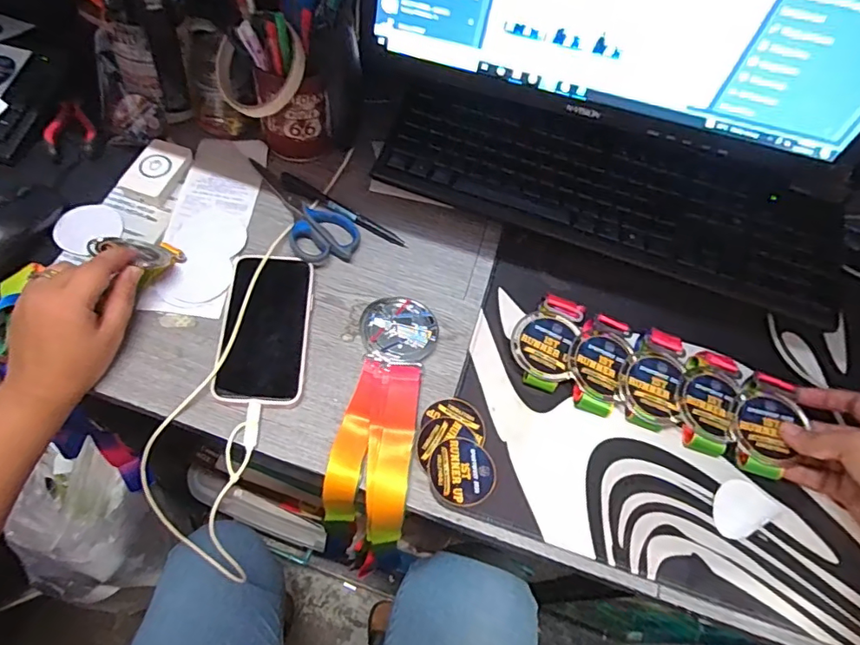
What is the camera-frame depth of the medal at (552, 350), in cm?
46.3
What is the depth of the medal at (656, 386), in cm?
44.9
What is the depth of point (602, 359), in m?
0.441
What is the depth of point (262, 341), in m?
0.452
